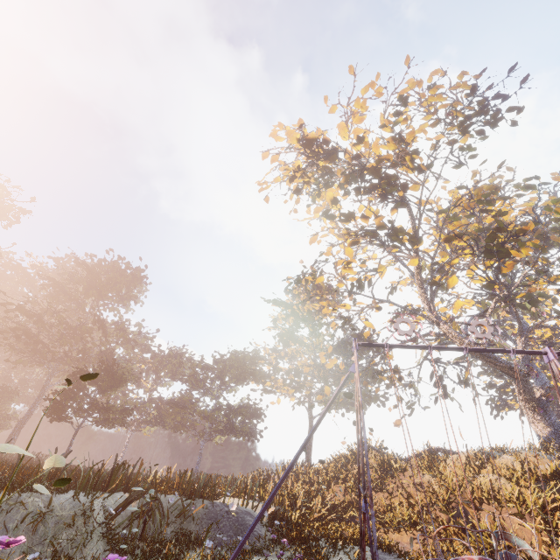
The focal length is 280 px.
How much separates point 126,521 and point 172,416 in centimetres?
3497

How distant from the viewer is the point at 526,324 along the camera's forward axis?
2639cm

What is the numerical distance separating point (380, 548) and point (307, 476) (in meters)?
12.0

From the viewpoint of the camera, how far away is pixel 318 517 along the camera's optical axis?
14.0 metres

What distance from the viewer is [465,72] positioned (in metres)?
15.3

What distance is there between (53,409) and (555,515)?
102ft

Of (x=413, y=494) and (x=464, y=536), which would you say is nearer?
(x=464, y=536)

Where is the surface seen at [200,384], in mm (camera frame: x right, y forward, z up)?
(-11675, 41281, -15416)

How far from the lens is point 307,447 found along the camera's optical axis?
131 feet

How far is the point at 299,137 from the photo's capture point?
789 inches

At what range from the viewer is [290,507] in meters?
14.1

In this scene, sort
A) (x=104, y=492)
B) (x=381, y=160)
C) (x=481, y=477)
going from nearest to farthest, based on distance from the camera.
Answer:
(x=104, y=492), (x=481, y=477), (x=381, y=160)

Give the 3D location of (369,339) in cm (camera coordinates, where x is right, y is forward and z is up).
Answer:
(1307, 4081, -874)

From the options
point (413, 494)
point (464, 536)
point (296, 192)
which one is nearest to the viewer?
point (464, 536)

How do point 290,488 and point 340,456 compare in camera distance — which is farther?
point 340,456

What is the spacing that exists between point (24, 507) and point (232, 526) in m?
6.78

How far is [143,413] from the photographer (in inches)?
1831

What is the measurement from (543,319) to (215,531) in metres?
30.5

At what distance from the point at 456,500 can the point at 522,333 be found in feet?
61.6

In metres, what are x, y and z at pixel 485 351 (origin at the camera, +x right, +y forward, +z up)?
(6.71, 9.16, -2.33)

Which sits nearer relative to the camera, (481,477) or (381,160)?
(481,477)

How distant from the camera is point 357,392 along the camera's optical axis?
880 cm

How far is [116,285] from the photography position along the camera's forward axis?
133 feet
